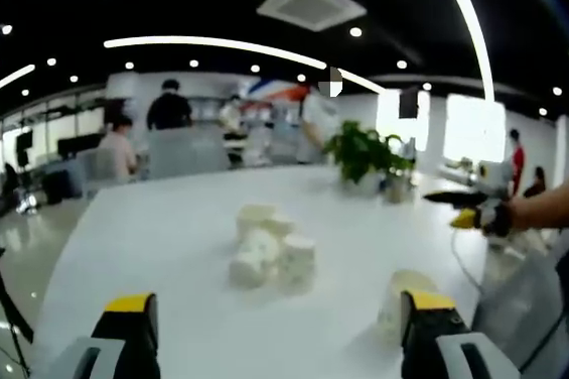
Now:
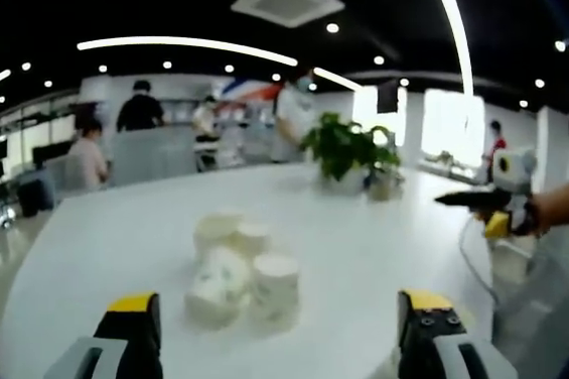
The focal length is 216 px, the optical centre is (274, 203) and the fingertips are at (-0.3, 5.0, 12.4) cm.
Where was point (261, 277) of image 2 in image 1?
[289, 248]
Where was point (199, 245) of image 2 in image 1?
[240, 228]
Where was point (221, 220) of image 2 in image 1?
[258, 208]
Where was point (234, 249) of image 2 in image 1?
[268, 231]
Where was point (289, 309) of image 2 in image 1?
[307, 275]
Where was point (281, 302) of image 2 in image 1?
[301, 269]
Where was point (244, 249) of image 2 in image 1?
[275, 232]
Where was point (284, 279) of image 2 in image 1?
[306, 251]
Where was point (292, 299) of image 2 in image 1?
[309, 267]
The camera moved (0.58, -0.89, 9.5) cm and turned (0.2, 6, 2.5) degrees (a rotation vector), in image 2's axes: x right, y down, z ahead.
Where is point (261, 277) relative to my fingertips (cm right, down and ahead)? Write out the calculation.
Match in image 1: (289, 248)
Lens distortion: too large to triangulate
Depth by eye ≈ 20.7 cm
Right of the camera ≈ -1.3 cm
Down from the camera ≈ 7.4 cm
From the fingertips = (right, down, depth) − fingertips = (-1.3, 7.4, 20.7) − (-0.3, 5.0, 12.4) = (-1.0, 2.4, 8.3) cm
Between the fingers? no
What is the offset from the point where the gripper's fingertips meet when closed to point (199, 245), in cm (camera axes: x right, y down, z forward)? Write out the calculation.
Match in image 1: (240, 228)
Lens distortion: too large to triangulate
Depth by eye ≈ 29.1 cm
Right of the camera ≈ -10.7 cm
Down from the camera ≈ 6.0 cm
From the fingertips = (right, down, depth) − fingertips = (-10.7, 6.0, 29.1) − (-0.3, 5.0, 12.4) = (-10.4, 1.0, 16.7) cm
Between the fingers? no
